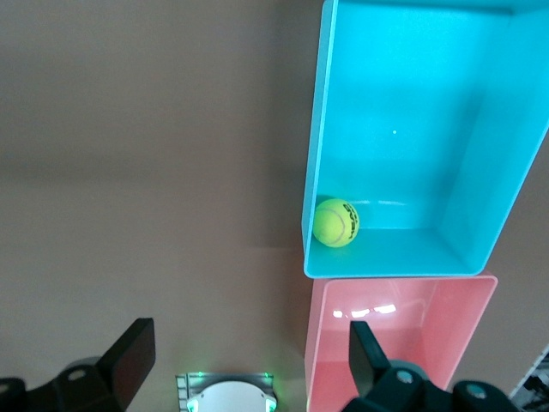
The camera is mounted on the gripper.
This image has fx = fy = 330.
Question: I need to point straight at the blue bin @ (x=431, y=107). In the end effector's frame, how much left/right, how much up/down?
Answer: 214 mm to the right, then 157 mm up

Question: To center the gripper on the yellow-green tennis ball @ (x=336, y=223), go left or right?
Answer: Right

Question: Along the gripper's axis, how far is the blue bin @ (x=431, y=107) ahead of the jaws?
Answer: 280 mm

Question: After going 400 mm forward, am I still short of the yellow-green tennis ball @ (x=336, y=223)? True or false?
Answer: False

